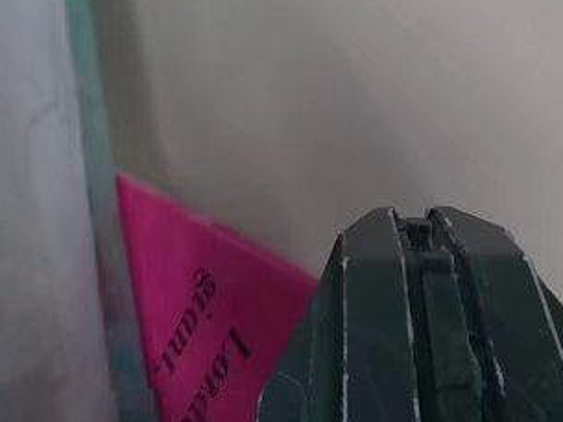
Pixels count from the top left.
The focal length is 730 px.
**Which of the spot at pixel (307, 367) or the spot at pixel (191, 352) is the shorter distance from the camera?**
The spot at pixel (307, 367).

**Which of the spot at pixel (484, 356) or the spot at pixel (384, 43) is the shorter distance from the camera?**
The spot at pixel (484, 356).

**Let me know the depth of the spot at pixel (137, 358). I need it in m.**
About 0.110 m.

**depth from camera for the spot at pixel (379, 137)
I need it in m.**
That's 0.128 m.

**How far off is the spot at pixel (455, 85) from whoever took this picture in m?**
0.126 m, roughly.

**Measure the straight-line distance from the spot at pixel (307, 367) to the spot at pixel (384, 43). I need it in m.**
I'd say 0.084 m.

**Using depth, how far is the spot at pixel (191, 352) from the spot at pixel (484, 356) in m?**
Roughly 0.057 m in a straight line.

